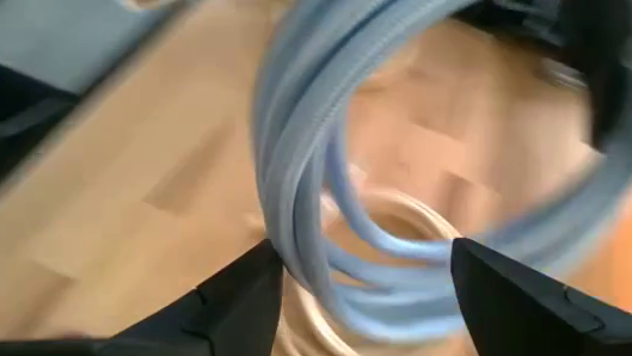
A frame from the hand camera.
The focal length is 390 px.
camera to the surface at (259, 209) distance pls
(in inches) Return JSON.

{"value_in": 12.1}

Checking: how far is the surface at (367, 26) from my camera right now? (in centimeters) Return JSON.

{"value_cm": 8.1}

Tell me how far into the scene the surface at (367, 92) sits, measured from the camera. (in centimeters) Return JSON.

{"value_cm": 38.1}

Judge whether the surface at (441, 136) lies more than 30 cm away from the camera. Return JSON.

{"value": true}

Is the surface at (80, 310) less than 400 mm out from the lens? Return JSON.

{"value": true}

